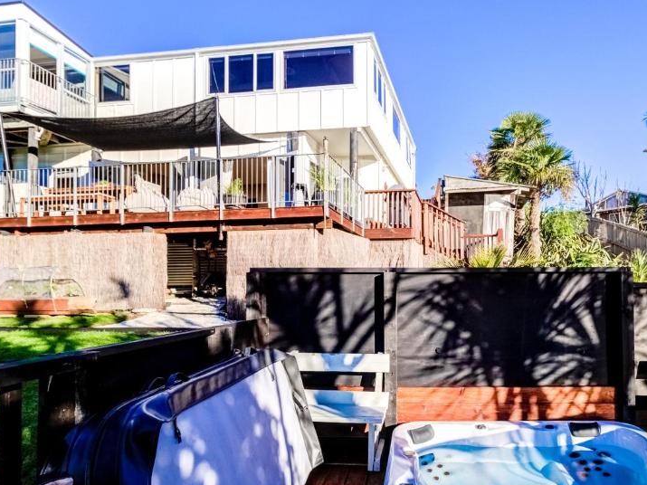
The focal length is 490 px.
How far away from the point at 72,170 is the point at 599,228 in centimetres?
1942

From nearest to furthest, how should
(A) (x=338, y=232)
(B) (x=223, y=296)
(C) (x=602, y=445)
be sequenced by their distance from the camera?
(C) (x=602, y=445)
(A) (x=338, y=232)
(B) (x=223, y=296)

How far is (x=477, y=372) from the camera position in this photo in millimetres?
4536

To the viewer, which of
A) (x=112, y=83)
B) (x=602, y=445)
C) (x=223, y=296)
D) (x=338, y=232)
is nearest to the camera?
(x=602, y=445)

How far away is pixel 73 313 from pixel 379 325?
7.22 meters

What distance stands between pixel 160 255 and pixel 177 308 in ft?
3.82

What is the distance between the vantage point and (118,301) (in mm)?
10504

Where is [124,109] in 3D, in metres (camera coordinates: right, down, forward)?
(-5.69, -3.84, 14.77)

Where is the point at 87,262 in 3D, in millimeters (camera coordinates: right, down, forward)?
(-4929, 435, 10777)

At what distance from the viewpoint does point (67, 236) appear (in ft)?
36.0

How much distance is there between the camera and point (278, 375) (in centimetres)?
335

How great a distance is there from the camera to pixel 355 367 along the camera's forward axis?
4.39 meters

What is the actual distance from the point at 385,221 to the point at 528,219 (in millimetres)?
6278

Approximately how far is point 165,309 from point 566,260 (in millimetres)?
8908

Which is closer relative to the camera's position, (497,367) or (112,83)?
(497,367)

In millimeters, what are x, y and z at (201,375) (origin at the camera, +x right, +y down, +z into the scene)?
(-599, 658, 2480)

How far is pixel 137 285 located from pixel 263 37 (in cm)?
812

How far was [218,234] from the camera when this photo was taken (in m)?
10.5

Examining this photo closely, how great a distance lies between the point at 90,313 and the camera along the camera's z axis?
987 cm

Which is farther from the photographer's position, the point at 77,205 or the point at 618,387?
the point at 77,205

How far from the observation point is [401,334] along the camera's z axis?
4.65 m

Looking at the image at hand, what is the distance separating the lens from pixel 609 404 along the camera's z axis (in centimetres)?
437

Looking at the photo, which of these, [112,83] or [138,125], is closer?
[138,125]
